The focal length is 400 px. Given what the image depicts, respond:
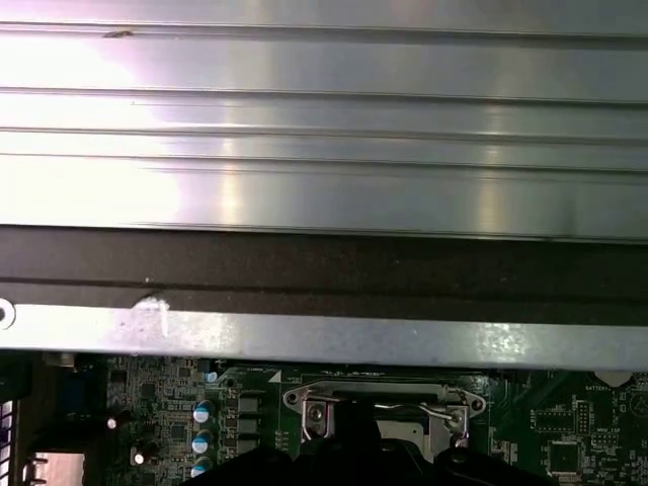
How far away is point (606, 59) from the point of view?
0.723ft

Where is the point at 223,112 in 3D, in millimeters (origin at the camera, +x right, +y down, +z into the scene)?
(-58, -79, 233)

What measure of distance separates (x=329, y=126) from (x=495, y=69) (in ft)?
0.324

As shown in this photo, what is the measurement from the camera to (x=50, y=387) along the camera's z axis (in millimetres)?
188

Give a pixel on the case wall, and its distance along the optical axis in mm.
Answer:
(324, 263), 58 mm

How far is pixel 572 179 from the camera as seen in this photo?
226 mm

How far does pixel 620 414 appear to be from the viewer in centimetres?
20.3

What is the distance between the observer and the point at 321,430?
0.656 feet

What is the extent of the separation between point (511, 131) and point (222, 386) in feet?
0.693

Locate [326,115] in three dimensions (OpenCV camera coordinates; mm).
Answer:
(2, -77, 231)

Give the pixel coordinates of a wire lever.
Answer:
(436,413)

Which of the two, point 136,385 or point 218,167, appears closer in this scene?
point 136,385

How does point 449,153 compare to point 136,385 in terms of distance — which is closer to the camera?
point 136,385

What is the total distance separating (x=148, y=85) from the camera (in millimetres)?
234

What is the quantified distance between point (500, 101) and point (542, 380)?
0.502ft

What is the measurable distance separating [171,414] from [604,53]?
30.5cm

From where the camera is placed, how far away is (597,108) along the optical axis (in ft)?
0.733

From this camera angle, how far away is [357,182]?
23.2 centimetres

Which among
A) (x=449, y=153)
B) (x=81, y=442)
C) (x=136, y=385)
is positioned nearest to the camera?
(x=81, y=442)
